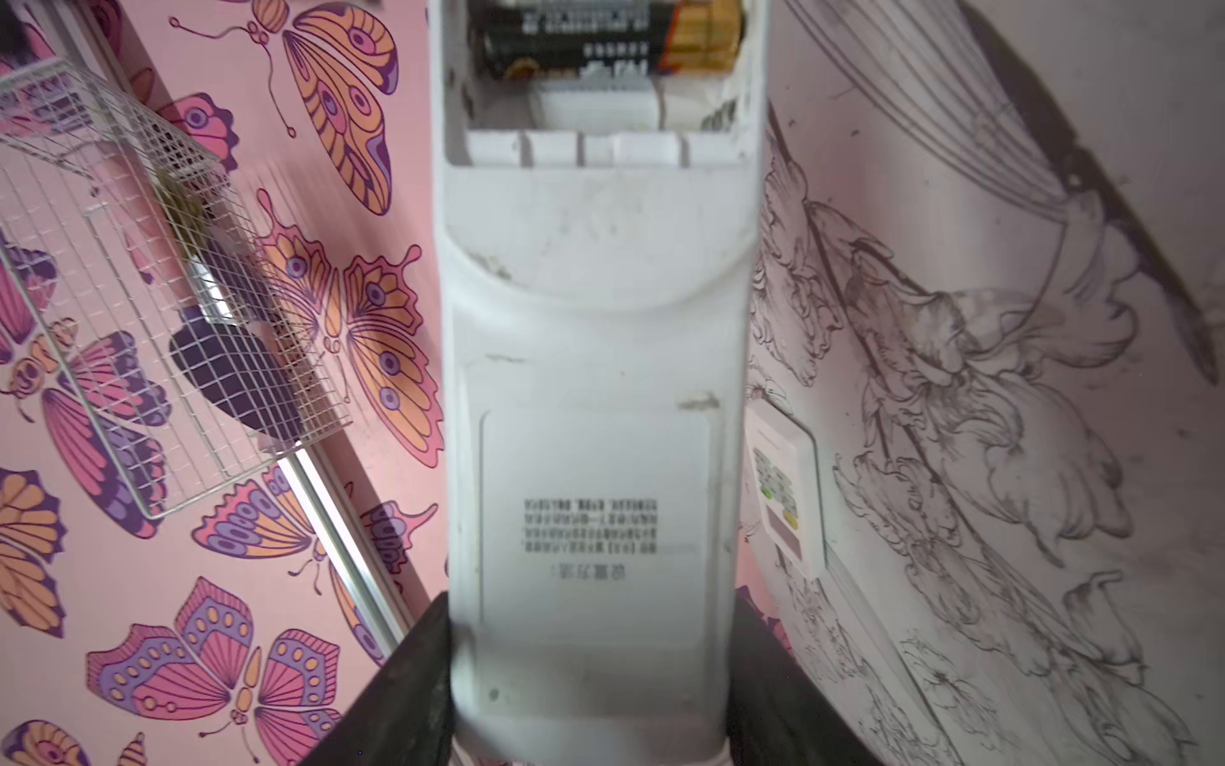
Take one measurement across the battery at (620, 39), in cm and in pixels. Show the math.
Real span ≈ 4.8 cm
Edges: (471, 39), (740, 39)
Span in the image = 740 − 471 = 269 px
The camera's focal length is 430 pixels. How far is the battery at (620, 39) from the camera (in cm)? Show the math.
Distance = focal length × real span ÷ span in the image = 430 × 4.8 ÷ 269 = 7.7 cm
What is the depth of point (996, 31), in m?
0.10
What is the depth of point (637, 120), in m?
0.08
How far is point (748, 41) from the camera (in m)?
0.07
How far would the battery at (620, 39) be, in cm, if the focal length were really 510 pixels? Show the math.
Distance = focal length × real span ÷ span in the image = 510 × 4.8 ÷ 269 = 9.1 cm
